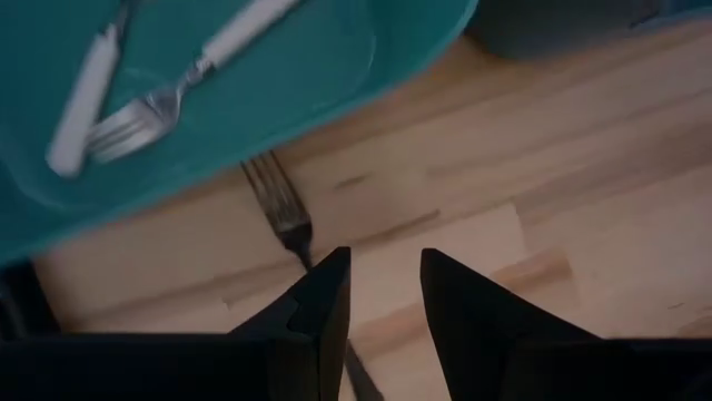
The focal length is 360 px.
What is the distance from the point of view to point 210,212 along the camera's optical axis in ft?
0.74

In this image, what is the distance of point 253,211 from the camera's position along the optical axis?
229mm

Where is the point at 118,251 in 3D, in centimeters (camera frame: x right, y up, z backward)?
(-14.9, -2.9, -22.2)

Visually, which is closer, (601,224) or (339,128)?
(339,128)

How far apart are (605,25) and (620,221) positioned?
15.6cm

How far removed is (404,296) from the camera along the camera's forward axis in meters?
0.24

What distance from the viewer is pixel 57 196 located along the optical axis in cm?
21.1

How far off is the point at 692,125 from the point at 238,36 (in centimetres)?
31.9

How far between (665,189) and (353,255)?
23.0 cm

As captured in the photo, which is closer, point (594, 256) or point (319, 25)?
point (319, 25)

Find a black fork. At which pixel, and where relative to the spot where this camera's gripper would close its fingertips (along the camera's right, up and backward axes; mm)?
[280, 212], offset (-59, 14, -118)

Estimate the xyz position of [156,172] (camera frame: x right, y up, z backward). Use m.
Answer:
(-0.124, 0.020, -0.220)

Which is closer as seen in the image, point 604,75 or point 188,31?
point 188,31

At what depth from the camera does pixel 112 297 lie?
223 mm

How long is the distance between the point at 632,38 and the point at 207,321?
34.7 centimetres

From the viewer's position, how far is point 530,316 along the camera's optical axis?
0.06 m

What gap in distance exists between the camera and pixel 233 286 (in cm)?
23.0

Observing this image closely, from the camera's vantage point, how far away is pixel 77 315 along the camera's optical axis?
8.70 inches
